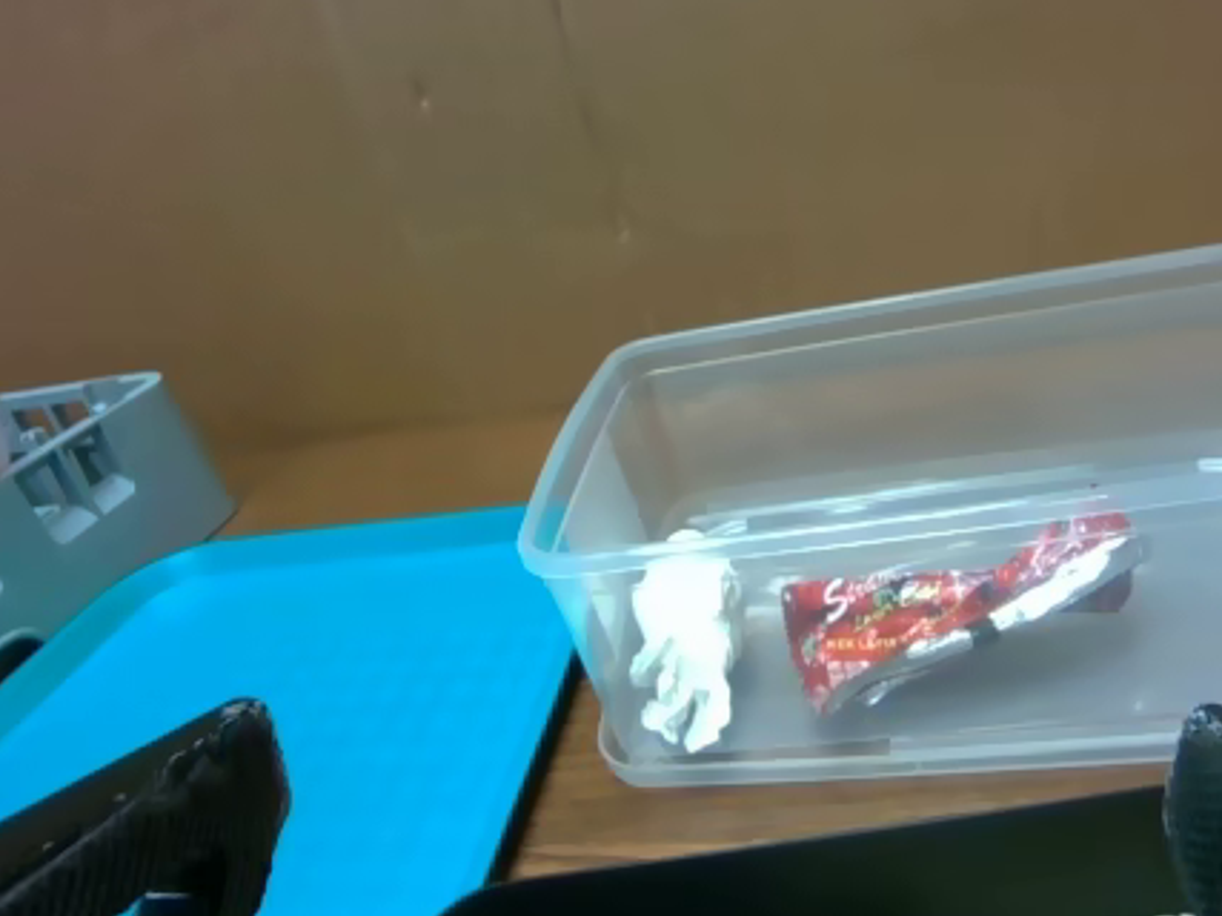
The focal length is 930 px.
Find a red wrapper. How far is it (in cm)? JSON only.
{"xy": [880, 625], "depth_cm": 29.5}
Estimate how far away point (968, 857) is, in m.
0.249
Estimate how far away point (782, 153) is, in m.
0.567
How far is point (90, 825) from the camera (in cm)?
6.8
